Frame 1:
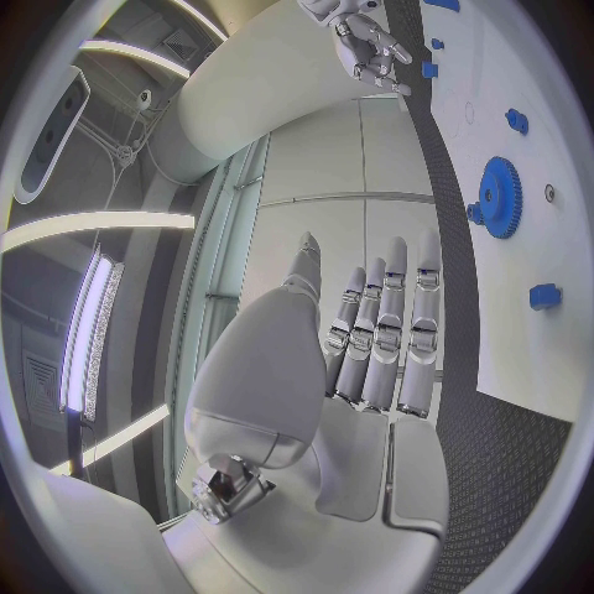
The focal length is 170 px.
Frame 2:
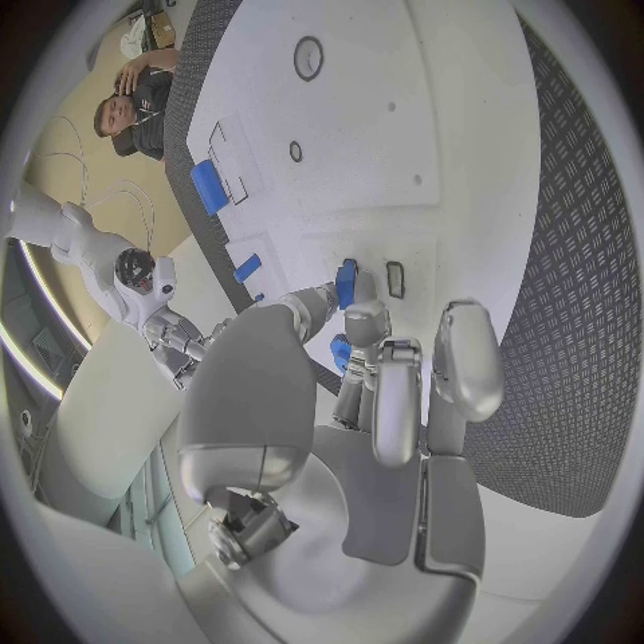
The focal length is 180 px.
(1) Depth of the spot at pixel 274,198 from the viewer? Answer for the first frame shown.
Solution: ~47.4 inches
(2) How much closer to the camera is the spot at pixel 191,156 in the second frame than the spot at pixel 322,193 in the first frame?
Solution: 31.6 inches
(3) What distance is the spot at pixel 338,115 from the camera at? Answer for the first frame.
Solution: ~40.4 inches
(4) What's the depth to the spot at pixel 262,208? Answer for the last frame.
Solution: ~7.0 inches
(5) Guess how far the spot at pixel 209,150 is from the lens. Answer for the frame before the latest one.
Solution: ~45.6 inches
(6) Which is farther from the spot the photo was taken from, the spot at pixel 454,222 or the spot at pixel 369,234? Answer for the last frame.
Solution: the spot at pixel 369,234
